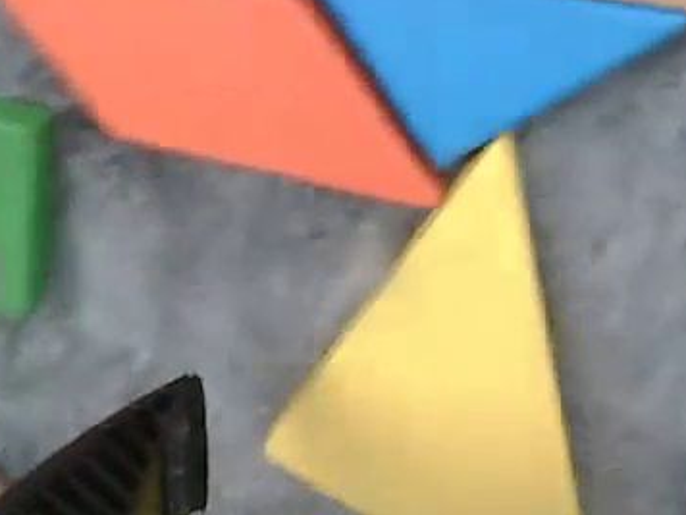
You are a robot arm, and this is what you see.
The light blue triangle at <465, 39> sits 11.4 centimeters from the camera.
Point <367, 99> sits 11.9 centimeters from the camera.
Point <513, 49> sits 11.4 centimeters from the camera.
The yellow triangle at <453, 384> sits 13.9 centimeters from the camera.
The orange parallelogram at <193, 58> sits 11.9 centimeters from the camera.
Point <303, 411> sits 14.6 centimeters from the camera.
